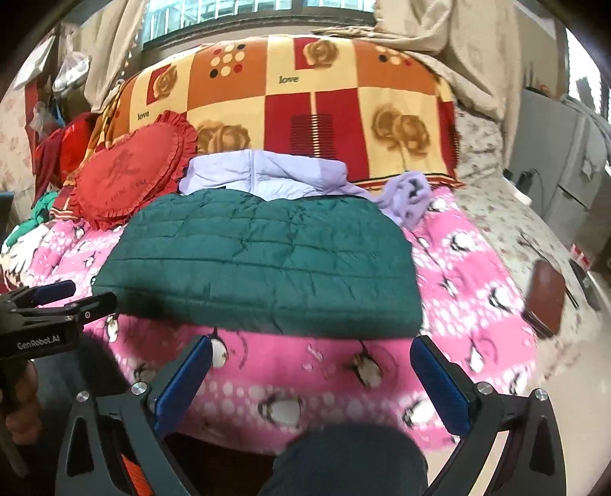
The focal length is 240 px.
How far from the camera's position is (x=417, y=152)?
0.541 meters

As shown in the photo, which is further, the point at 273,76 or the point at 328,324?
the point at 273,76

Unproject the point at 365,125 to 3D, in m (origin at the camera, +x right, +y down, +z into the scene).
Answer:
(0.159, -0.394, 0.543)

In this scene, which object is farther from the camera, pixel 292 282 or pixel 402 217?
pixel 402 217

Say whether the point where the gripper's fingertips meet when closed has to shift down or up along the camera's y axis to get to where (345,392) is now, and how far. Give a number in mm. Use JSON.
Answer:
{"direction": "down", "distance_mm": 109}

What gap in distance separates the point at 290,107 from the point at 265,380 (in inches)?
25.57

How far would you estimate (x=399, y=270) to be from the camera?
10.86 inches

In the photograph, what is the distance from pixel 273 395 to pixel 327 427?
0.251ft

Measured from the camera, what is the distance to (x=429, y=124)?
1.706ft

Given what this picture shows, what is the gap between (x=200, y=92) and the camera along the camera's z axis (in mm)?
525

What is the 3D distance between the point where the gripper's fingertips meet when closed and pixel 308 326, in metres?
0.124

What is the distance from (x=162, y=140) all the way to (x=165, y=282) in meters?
0.552

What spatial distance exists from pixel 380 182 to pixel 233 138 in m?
0.428

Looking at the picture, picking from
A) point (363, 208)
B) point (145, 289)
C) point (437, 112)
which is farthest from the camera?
point (437, 112)

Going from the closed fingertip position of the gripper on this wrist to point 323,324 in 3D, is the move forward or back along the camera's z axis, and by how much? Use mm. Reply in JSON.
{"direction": "forward", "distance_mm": 118}

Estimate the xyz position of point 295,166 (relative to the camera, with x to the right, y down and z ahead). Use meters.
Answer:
(-0.028, -0.256, 0.543)

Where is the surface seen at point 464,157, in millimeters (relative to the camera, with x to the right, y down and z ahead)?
(503, -361, 570)

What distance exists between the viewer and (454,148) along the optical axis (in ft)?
1.760

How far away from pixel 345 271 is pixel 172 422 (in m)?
0.232

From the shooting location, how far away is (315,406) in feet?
0.806

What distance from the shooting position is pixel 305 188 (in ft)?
1.747

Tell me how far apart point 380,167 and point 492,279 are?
16.05 inches

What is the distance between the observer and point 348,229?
324 millimetres

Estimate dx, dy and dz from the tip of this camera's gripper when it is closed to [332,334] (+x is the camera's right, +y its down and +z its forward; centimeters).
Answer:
(2.8, 3.6, 13.0)

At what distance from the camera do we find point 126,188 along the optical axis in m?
0.468

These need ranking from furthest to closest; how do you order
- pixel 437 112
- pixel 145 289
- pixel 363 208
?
pixel 437 112 → pixel 363 208 → pixel 145 289
